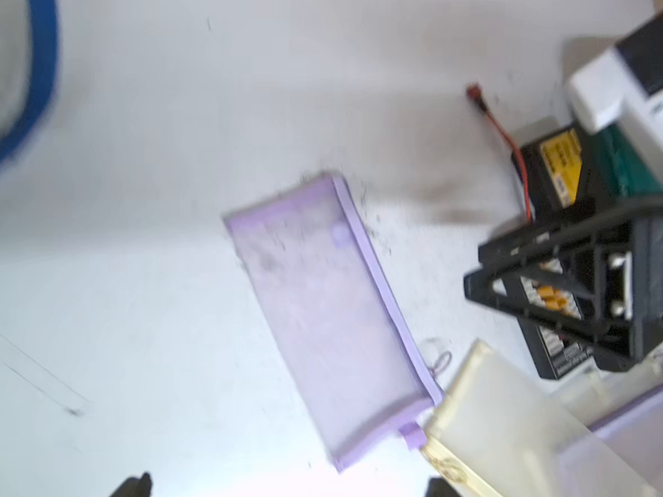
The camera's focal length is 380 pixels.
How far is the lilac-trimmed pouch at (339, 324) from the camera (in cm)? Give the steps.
Actual span ≈ 21.6 cm
Opposite edges: (280, 195), (389, 433)
Span in pixels = √((389 - 280)² + (433 - 195)²) = 262 px
Depth = focal length · actual span / span in pixels = 380 · 21.6 / 262 = 31.3 cm
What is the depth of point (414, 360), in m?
0.342
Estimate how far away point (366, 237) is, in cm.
34.6
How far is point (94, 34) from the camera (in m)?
0.303
